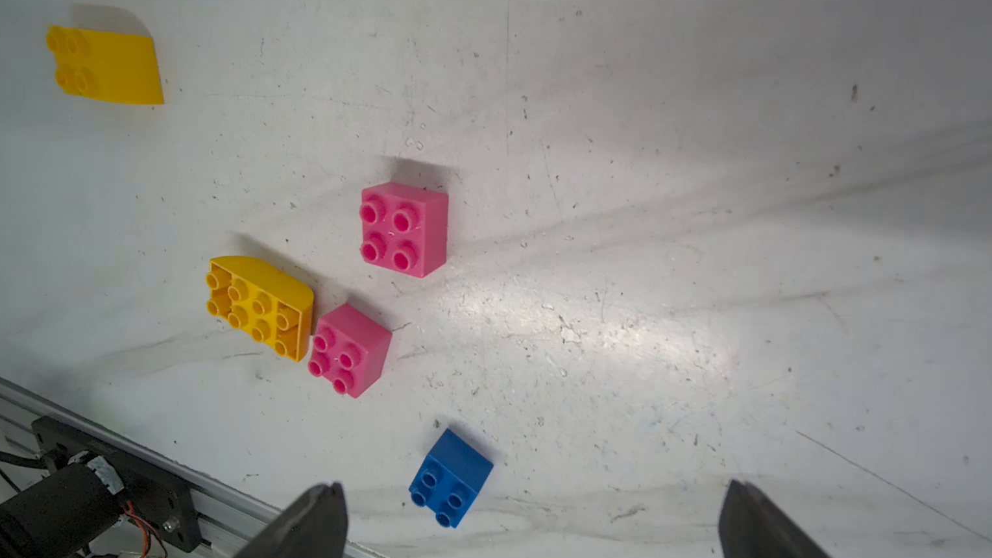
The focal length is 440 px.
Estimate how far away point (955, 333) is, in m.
0.14
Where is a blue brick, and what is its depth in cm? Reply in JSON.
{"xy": [453, 473], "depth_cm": 21.8}
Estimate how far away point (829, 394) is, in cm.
16.2
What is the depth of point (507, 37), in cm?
16.5
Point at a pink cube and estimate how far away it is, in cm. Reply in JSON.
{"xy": [401, 213], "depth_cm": 17.9}
